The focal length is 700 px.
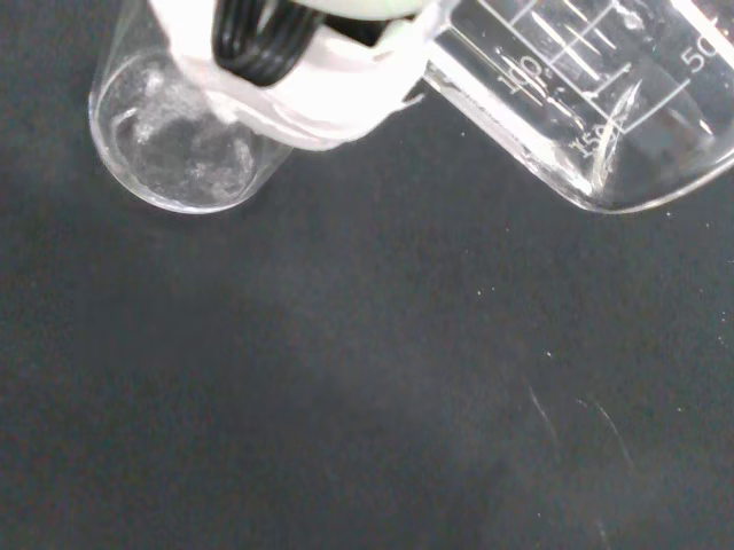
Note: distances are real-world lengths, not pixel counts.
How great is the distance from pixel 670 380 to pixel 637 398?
0.026m

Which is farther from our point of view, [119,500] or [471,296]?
[471,296]

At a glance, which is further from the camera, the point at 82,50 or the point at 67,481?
the point at 82,50

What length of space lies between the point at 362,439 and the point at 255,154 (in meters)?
0.111

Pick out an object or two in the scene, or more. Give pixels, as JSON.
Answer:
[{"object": "standing beaker", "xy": [184, 149]}, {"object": "held beaker", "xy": [596, 104]}]

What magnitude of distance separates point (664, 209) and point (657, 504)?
0.150m

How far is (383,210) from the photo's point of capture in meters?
0.282

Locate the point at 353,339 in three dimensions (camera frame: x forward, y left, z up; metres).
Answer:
(0.260, 0.006, -0.024)

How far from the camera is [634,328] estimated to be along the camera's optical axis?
0.333m

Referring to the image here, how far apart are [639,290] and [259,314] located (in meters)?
0.194

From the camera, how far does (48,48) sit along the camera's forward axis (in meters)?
0.235

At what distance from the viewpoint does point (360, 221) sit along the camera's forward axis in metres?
0.275

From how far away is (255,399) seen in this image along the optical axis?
0.236 meters

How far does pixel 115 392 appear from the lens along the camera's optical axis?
0.216 meters

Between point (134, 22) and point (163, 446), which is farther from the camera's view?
point (134, 22)

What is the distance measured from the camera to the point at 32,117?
8.92 inches

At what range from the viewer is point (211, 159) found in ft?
0.816

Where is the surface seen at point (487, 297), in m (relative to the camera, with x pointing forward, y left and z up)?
(0.296, -0.050, -0.009)
